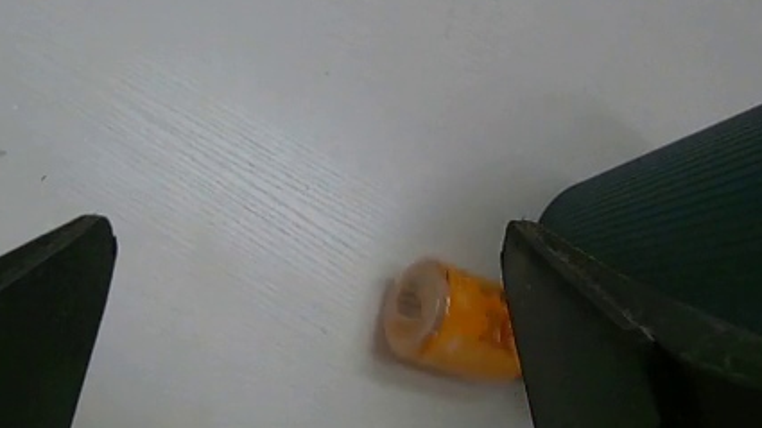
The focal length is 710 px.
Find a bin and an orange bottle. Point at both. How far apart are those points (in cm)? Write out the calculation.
Bin: at (723, 219), depth: about 34.6 cm
Orange bottle: at (443, 314), depth: about 41.2 cm
Offset across the image: about 14.2 cm
Depth offset = 41.2 - 34.6 = 6.6 cm
Straight-line distance = sqrt(offset across the image^2 + depth offset^2) = sqrt(14.2^2 + 6.6^2) = 15.7 cm
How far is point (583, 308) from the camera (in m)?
0.10
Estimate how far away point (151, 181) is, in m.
0.43
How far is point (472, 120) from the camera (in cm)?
53.2
